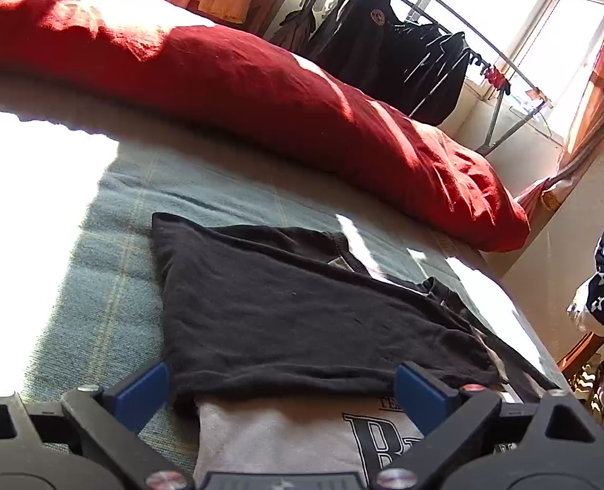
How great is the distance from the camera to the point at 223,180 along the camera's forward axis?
18.11 inches

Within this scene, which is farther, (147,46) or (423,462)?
(147,46)

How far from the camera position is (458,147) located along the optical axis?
0.969m

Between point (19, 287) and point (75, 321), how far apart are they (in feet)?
0.145

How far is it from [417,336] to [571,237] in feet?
5.438

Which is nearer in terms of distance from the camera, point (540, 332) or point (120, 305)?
point (120, 305)

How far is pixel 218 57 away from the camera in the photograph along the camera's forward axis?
1.778 feet

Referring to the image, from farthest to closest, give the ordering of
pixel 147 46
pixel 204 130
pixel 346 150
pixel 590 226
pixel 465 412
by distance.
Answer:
pixel 590 226
pixel 346 150
pixel 204 130
pixel 147 46
pixel 465 412

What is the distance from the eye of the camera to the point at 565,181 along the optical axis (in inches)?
64.78

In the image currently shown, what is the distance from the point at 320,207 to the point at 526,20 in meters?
2.901

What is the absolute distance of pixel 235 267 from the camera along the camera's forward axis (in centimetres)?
31.7

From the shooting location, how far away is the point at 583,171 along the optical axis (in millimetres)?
1564

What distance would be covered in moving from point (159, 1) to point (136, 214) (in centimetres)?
69.1

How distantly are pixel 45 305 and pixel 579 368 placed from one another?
1.251 m

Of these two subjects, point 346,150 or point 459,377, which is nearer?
point 459,377

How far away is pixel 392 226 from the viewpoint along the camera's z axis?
64.8cm

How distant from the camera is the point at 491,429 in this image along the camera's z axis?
0.078 meters

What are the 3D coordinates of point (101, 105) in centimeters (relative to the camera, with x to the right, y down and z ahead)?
(-27.0, -19.7, 46.2)

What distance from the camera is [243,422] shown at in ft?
0.634

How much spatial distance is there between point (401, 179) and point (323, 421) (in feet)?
1.775

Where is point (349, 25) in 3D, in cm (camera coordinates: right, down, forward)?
(18.4, -82.9, 130.4)

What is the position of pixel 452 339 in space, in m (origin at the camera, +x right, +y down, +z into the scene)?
(0.161, 0.098, 0.387)

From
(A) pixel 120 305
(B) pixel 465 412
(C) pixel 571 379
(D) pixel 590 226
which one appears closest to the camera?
(B) pixel 465 412
